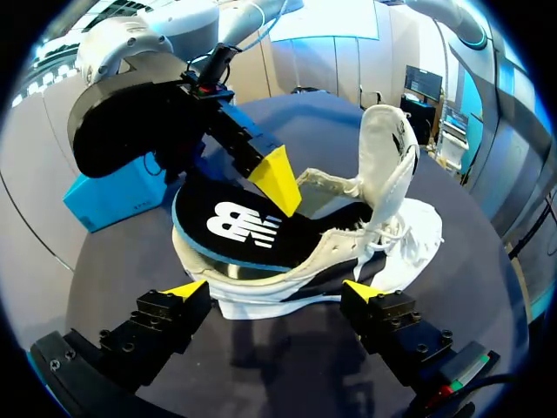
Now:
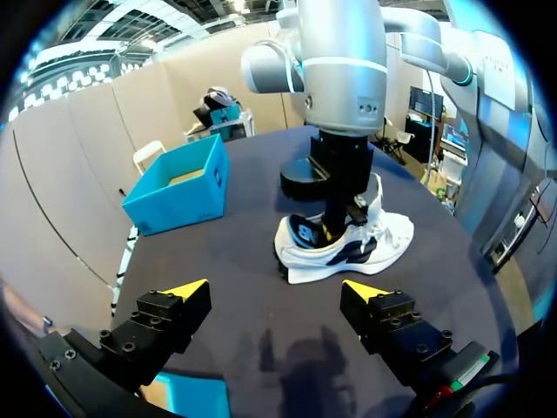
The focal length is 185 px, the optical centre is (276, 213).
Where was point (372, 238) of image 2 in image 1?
[381, 250]
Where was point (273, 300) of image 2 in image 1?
[204, 342]
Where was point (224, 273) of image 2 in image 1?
[150, 288]
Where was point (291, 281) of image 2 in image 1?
[229, 316]
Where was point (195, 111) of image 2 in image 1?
hidden
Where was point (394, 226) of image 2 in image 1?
[417, 225]
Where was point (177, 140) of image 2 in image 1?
hidden
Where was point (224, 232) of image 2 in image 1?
[159, 227]
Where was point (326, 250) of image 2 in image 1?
[276, 283]
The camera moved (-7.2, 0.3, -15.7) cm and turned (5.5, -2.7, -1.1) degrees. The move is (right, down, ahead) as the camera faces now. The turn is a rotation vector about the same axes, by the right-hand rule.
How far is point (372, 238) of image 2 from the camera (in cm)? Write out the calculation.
Same point in image 1: (381, 250)
Lens distortion: too large to triangulate
Depth by eye: about 28.1 cm
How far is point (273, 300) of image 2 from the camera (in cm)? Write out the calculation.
Same point in image 1: (204, 342)
Lens distortion: too large to triangulate
Depth by eye: about 30.6 cm
